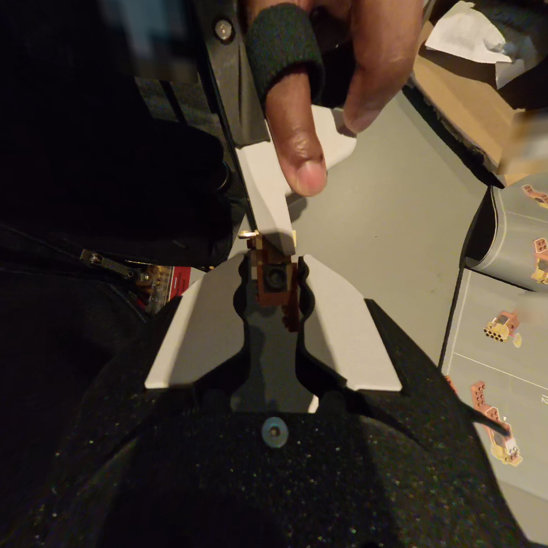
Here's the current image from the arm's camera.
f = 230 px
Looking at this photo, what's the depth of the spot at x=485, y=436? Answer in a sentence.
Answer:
It's about 214mm away.
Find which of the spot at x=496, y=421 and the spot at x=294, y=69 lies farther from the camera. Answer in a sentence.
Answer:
The spot at x=496, y=421, it's more distant.
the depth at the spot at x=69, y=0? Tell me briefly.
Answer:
Roughly 99mm.
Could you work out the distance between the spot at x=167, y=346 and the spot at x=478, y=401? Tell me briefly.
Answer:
About 291mm.
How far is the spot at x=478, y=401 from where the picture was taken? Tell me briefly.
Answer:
Looks like 221mm.
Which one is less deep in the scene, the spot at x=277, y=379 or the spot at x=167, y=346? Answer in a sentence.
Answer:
The spot at x=167, y=346 is closer to the camera.
